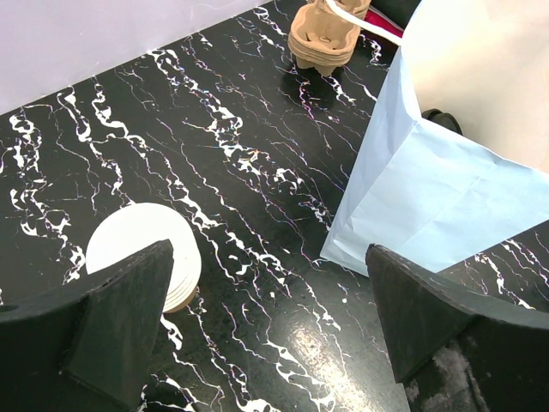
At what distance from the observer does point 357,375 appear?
1.257 ft

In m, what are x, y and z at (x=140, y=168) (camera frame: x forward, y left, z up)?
(0.467, 0.190, 0.057)

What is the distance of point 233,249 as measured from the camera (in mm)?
432

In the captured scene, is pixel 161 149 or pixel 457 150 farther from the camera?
pixel 161 149

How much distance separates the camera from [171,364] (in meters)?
0.369

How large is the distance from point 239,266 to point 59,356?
356mm

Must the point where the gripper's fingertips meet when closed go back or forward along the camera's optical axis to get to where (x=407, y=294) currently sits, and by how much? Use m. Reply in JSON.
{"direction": "back", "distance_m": 0.043}

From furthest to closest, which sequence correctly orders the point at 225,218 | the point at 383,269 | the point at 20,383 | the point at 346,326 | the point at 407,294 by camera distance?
the point at 225,218, the point at 346,326, the point at 383,269, the point at 407,294, the point at 20,383

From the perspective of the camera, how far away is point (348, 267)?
0.431 m

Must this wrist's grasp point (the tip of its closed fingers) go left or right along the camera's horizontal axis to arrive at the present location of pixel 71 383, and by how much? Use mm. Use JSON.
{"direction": "left", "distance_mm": 44}

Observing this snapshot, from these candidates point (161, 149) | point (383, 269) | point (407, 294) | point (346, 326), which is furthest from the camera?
point (161, 149)

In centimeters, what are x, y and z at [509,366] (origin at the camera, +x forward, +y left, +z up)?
(6.1, -4.3, -2.9)

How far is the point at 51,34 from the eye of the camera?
1.462 feet

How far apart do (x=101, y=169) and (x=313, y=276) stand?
32.4 centimetres

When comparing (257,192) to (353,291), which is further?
(257,192)

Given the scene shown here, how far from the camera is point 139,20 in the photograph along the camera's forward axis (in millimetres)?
510

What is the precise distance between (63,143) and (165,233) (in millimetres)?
301

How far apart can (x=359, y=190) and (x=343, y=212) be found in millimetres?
52

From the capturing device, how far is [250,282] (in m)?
0.416

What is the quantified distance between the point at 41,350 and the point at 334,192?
1.445 feet

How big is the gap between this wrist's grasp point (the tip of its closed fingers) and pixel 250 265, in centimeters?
28.3

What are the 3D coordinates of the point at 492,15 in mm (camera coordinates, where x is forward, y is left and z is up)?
(315, -207, 184)

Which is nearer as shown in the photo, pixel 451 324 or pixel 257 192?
pixel 451 324

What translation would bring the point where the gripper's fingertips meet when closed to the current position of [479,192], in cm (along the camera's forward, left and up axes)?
(6.7, -13.5, 3.0)

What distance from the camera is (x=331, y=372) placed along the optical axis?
1.252 ft

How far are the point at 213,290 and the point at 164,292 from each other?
0.280 meters

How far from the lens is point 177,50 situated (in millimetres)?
570
